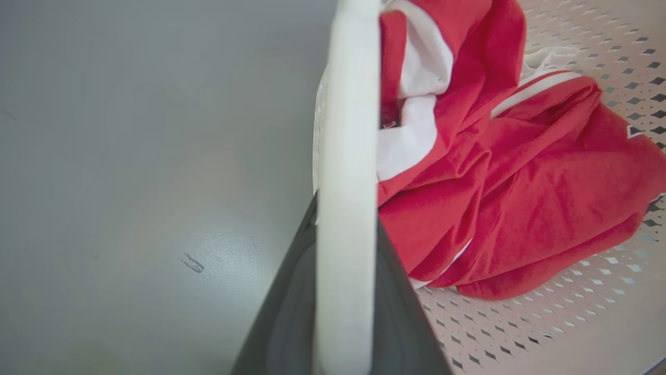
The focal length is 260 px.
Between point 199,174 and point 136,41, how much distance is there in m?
0.108

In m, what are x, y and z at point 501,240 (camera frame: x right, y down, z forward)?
(0.136, 0.051, 0.198)

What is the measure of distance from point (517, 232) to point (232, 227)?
0.767ft

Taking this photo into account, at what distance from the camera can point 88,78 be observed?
0.573 ft

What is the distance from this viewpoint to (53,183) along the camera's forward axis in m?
0.174

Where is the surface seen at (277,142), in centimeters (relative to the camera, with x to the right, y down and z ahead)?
(-4.5, -2.9, 20.6)

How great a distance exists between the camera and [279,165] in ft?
0.684

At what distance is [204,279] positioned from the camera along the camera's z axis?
0.208 meters

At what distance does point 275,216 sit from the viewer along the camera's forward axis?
8.43 inches

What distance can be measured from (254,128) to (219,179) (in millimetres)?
50

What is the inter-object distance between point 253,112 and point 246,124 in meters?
0.011

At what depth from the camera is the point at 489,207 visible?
7.40 inches

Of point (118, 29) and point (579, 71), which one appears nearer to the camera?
point (118, 29)

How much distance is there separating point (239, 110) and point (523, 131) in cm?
22.0

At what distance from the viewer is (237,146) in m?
0.200

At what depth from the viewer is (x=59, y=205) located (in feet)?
0.571

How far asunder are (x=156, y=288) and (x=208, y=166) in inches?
4.21

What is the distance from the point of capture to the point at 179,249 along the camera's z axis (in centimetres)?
19.8

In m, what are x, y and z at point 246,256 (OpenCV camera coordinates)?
(-0.073, 0.067, 0.215)
